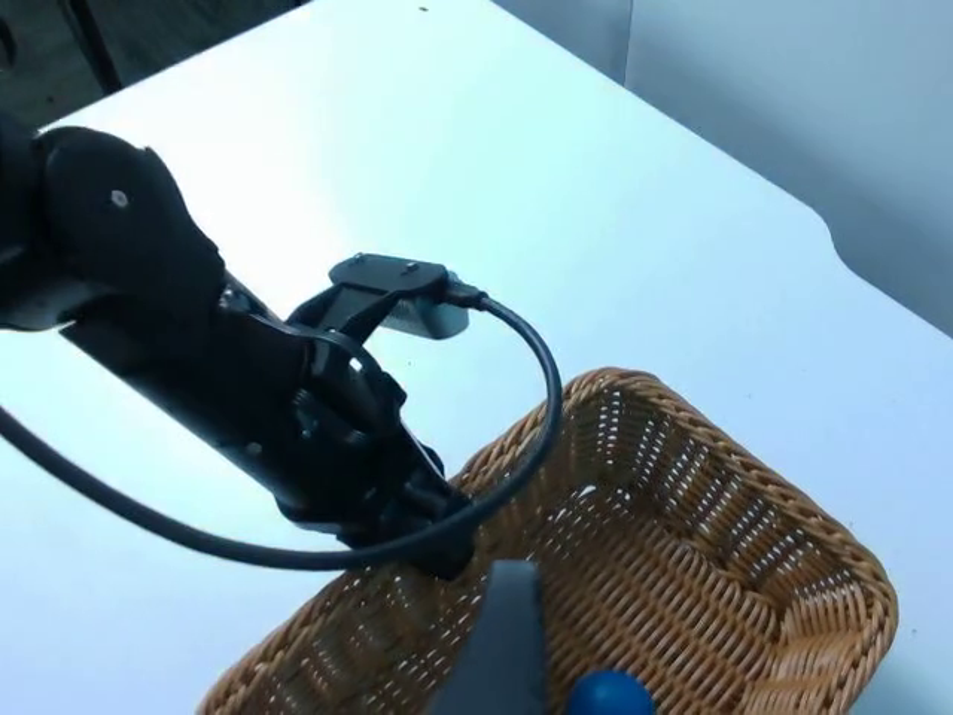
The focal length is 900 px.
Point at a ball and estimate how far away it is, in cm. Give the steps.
Pixel: (608, 693)
Opposite edges: (572, 692), (646, 692)
Size in pixels = 646 - 572 = 74 px
True size: about 3.6 cm
Depth = focal length * true size / size in pixels = 900 * 3.6 / 74 = 43.8 cm
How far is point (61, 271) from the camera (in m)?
0.28
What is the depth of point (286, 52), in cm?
80.4
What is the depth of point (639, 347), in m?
0.60
